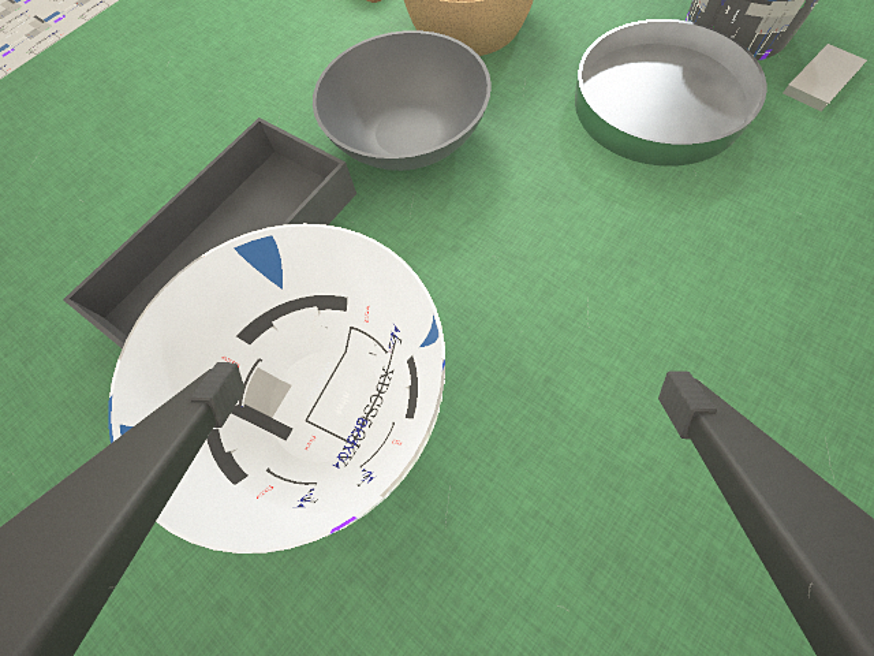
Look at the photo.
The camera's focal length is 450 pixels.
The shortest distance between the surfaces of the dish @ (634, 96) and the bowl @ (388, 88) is 7.8 cm.
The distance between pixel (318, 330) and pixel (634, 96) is 33.2 cm.
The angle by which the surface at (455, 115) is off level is 35°.
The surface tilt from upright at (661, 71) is 90°.
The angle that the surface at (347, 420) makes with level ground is 0°.
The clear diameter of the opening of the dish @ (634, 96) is 14.0 cm.
